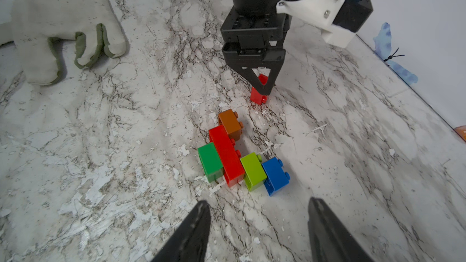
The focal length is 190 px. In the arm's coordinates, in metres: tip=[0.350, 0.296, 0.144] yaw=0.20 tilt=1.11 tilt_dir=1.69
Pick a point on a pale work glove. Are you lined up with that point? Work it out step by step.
Pale work glove: at (61, 27)
Where the gripper would land if lowered vertically: (236, 234)
Offset right in the picture: about -0.312 m
Offset up in the picture: about 0.263 m
Picture right, in the arm's axes = (cos(yaw), sin(yaw)) = (cos(0.20), sin(0.20)) = (0.980, 0.199)
Picture up, in the arm's axes = (-sin(yaw), cos(yaw)) = (-0.199, 0.980)
Move = offset right * picture right + offset up * picture up = -0.312 * (0.980, 0.199) + 0.263 * (-0.199, 0.980) = (-0.358, 0.196) m
Target = tip + move = (0.350, 0.296) + (-0.358, 0.196) = (-0.008, 0.492) m
Length of the move = sqrt((-0.358)^2 + 0.196^2) = 0.408 m
Lined up (within 0.02 m)? 0.408 >= 0.02, so no
